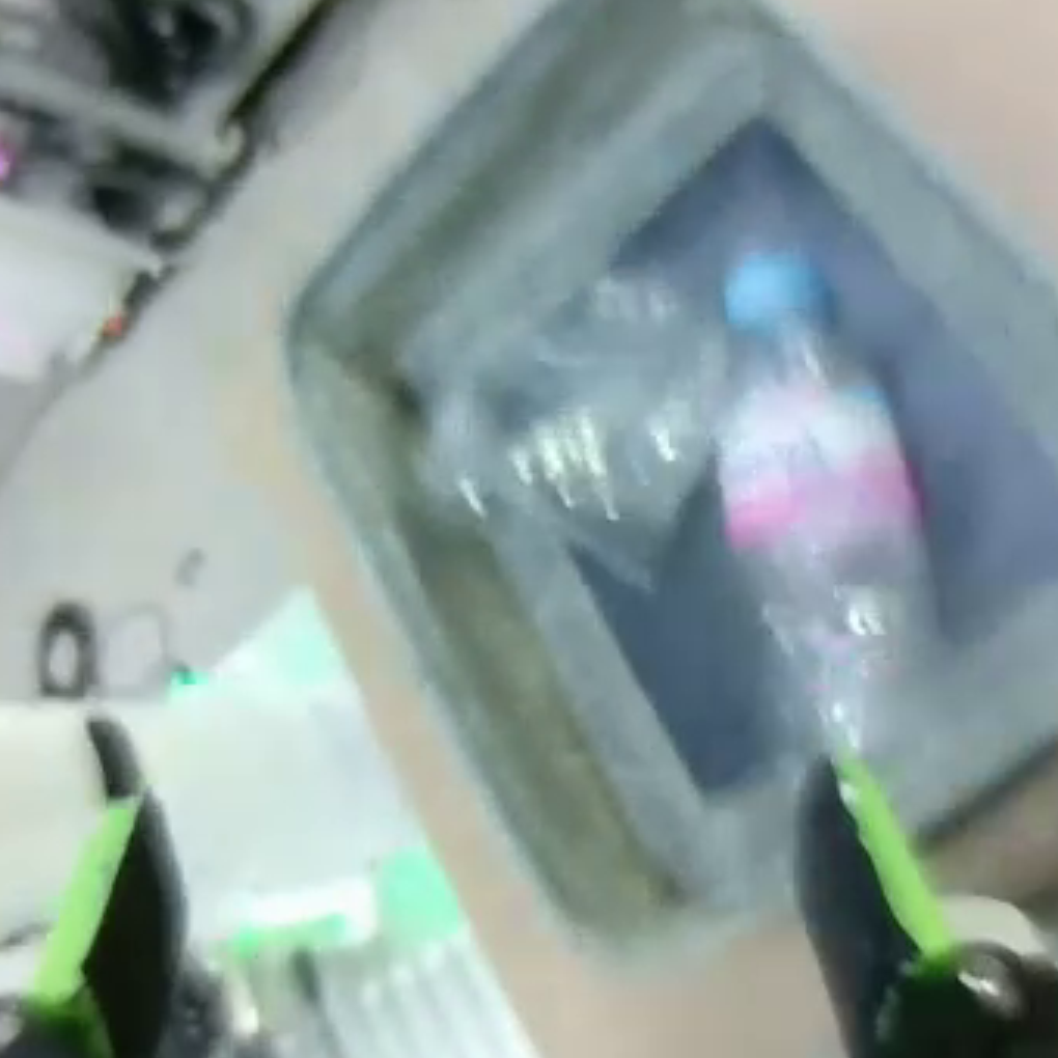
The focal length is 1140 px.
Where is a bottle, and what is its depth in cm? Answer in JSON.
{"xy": [819, 502], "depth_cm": 31.2}
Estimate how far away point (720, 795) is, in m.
0.37
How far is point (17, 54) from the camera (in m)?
1.81
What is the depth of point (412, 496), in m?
0.43
